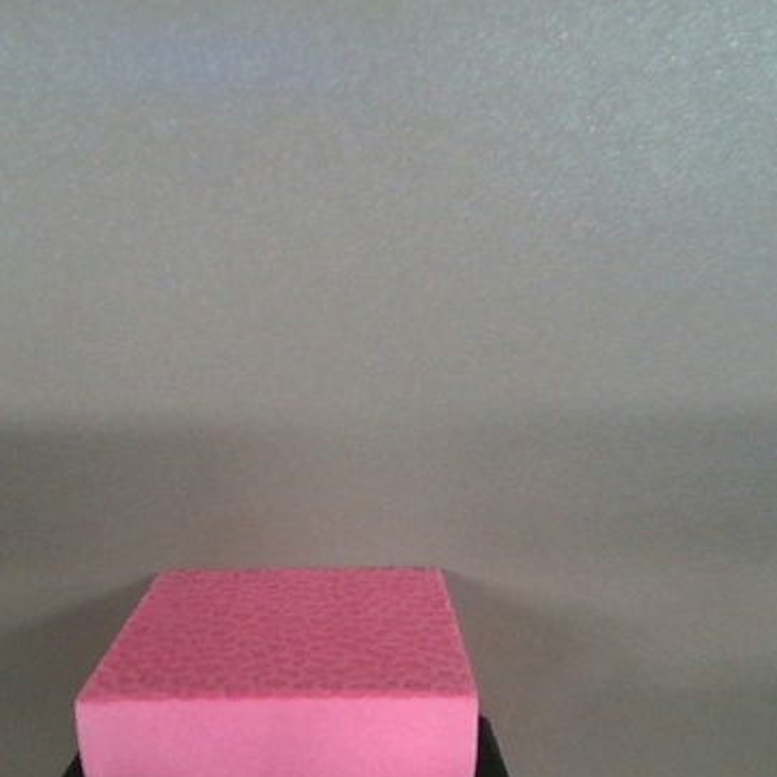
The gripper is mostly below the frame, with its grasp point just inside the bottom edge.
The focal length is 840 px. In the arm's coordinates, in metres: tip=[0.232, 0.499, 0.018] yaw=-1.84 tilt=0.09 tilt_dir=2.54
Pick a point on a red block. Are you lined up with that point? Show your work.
Red block: at (280, 726)
Where the gripper would land: (294, 750)
Error right in the picture ≈ 0.001 m
Error up in the picture ≈ 0.026 m
Picture right, in the arm's axes = (cos(yaw), sin(yaw)) = (cos(-1.84), sin(-1.84)) = (-0.266, -0.964)
Picture up, in the arm's axes = (-sin(yaw), cos(yaw)) = (0.964, -0.266)
Move = error right × picture right + error up × picture up = 0.001 × (-0.266, -0.964) + 0.026 × (0.964, -0.266) = (0.025, -0.008) m
Goal = tip + move = (0.232, 0.499) + (0.025, -0.008) = (0.257, 0.491) m
Distance to move = √(0.025² + (-0.008)²) = 0.026 m
Lined up (within 0.02 m)? 0.026 ≥ 0.02, so no
